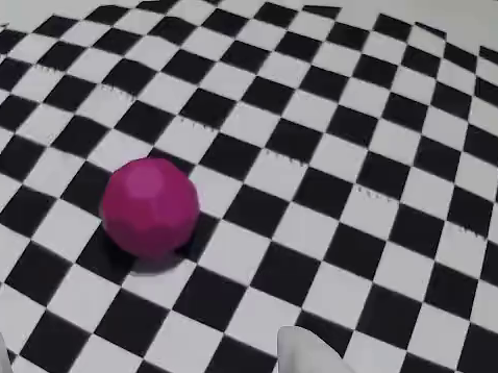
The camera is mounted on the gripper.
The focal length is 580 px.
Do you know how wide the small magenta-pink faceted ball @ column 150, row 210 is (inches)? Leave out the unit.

1.3

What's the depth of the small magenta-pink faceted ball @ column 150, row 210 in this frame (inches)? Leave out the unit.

7.1

